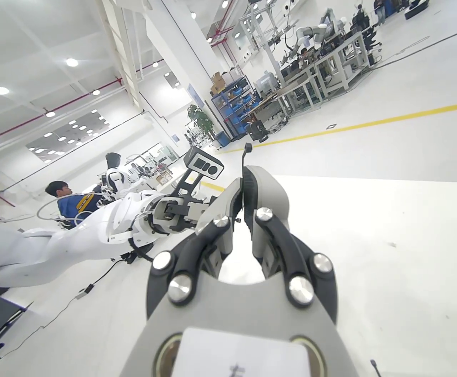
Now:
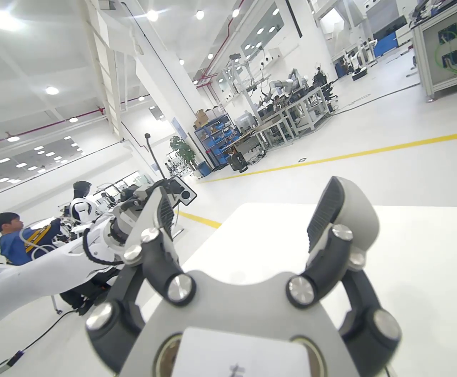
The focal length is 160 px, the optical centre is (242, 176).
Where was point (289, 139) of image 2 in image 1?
[316, 102]
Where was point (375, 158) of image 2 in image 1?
[426, 121]
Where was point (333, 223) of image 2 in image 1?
moved
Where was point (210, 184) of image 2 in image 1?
[229, 155]
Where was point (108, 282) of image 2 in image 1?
hidden
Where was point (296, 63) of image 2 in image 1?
[332, 1]
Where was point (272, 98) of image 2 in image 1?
[298, 52]
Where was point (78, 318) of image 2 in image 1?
[127, 265]
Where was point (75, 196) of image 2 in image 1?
[108, 167]
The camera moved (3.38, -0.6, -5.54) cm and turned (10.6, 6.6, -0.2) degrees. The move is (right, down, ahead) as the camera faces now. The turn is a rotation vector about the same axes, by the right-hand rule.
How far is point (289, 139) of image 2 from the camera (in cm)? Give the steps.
Same point in image 1: (316, 102)
Lens distortion: small
Without the rotation = (316, 102) rotated by (-10.6, -6.6, 0.2) degrees = (291, 138)
Shift in x = 291 - 289 = 2 px, too small to triangulate
Depth ≈ 400.2 cm
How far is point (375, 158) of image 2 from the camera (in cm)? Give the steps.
Same point in image 1: (426, 121)
Lens distortion: small
Without the rotation = (426, 121) rotated by (-10.6, -6.6, 0.2) degrees = (382, 157)
Shift in x = 382 - 375 = 7 px, too small to triangulate
Depth ≈ 165.8 cm
